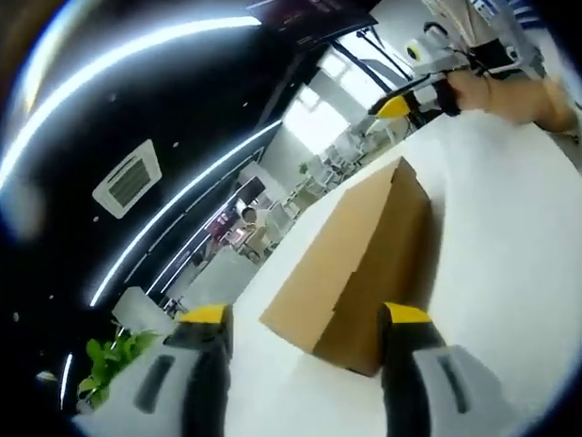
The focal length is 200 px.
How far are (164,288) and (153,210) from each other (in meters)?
2.614

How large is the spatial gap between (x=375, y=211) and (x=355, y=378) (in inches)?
7.87

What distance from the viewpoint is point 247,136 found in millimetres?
4427

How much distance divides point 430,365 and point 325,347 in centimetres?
10.2

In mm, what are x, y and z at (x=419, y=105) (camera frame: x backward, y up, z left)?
(-198, 160, -176)

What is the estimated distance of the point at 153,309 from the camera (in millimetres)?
3893

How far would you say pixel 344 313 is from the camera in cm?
15.0

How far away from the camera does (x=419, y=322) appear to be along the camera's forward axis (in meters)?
0.074

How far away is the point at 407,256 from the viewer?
21.0 cm

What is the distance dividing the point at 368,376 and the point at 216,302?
1.088m

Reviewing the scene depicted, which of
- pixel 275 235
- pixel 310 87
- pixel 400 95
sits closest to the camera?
pixel 400 95

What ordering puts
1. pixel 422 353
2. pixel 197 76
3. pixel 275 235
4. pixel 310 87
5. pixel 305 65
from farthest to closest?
pixel 310 87 > pixel 305 65 > pixel 275 235 > pixel 197 76 > pixel 422 353

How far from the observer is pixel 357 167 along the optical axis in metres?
3.926

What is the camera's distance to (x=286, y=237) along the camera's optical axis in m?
1.149

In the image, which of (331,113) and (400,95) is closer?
(400,95)

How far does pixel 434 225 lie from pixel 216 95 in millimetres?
3130

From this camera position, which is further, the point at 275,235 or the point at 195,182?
the point at 195,182

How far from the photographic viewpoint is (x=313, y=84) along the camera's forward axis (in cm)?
402.6

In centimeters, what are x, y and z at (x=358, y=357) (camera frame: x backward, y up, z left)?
(-14.2, -12.9, -6.1)

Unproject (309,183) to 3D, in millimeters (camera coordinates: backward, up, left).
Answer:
(-3551, 643, -340)

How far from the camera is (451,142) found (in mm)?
323

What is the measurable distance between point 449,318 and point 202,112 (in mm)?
3221

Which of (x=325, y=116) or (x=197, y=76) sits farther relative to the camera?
(x=325, y=116)
